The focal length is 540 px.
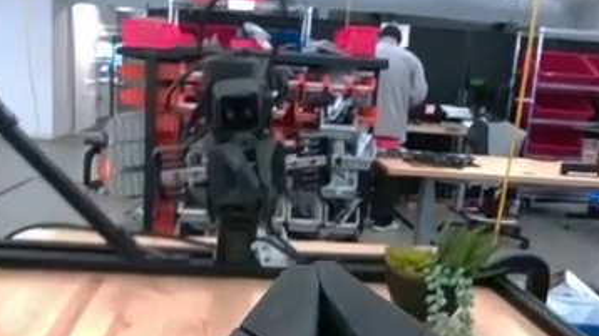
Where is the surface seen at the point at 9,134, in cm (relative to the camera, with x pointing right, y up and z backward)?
(-36.6, 4.2, -65.7)

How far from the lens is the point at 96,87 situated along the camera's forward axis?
4.939m

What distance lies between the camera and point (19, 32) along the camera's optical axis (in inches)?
187.23

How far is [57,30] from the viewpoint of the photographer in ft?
15.871

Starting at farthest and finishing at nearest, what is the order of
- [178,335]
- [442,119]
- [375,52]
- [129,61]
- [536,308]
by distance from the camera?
[442,119] > [129,61] > [375,52] > [536,308] > [178,335]

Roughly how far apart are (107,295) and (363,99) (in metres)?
1.723

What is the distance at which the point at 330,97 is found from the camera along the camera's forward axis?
2205mm

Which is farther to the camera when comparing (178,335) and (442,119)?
(442,119)

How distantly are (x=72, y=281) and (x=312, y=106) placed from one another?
5.406 ft

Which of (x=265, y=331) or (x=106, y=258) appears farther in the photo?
(x=106, y=258)

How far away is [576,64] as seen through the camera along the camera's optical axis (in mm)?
3774

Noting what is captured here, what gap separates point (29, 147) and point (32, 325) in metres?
0.237

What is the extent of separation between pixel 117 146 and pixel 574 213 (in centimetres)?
342.2

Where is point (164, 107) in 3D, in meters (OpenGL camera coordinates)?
(-0.610, 0.270, -2.410)

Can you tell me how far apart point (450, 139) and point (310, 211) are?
5.665 ft

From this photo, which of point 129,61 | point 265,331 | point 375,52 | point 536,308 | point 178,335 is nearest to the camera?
point 265,331

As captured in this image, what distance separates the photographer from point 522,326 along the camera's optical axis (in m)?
0.645

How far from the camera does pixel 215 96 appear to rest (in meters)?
0.556

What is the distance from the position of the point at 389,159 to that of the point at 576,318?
93.9 centimetres

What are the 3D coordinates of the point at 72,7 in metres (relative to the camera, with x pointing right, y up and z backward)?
(-2.082, 1.471, -4.858)

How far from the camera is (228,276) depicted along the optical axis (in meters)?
0.715

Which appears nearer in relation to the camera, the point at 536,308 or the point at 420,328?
the point at 420,328

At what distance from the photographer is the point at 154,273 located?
70.3 cm
